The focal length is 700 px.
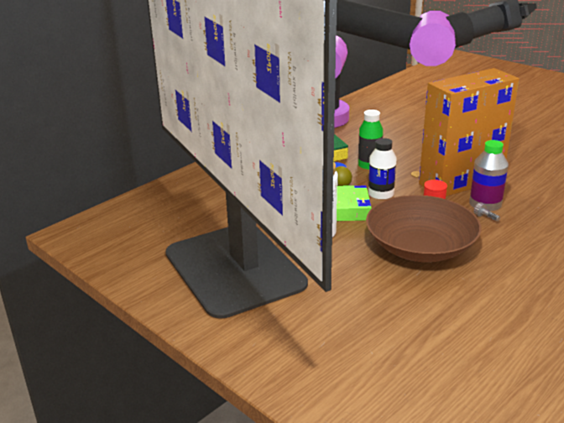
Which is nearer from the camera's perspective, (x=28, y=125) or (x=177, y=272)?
(x=177, y=272)

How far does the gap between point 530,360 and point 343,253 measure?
13.46 inches

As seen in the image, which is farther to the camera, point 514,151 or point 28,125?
point 514,151

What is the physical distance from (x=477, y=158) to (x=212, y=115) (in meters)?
0.506

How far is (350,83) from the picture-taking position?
2.040 metres

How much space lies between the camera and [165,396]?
1914mm

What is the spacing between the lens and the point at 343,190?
1.289 m

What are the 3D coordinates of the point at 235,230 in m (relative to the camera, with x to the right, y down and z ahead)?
(-0.073, 0.030, 1.089)

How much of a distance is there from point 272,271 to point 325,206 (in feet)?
1.122

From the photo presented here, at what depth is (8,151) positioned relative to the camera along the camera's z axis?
1317 millimetres

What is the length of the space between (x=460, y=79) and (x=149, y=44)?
0.648m

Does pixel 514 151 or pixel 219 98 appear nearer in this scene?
pixel 219 98

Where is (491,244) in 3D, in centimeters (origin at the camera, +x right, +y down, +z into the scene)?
(34.7, 5.5, 117.3)

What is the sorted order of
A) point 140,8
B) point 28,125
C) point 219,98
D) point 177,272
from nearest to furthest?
1. point 219,98
2. point 177,272
3. point 28,125
4. point 140,8

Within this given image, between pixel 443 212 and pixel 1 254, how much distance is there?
0.867 metres

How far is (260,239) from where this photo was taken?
118.1 cm

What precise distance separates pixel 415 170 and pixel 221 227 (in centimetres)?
42.6

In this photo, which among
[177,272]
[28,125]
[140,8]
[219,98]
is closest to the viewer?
[219,98]

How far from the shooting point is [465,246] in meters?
1.085

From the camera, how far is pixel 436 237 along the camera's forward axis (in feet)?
3.892

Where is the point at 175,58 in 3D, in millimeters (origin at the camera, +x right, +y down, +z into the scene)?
(-169, -243, 1097)

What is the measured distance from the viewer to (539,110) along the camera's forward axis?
1.657m

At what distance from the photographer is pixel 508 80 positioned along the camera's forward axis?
125.4cm
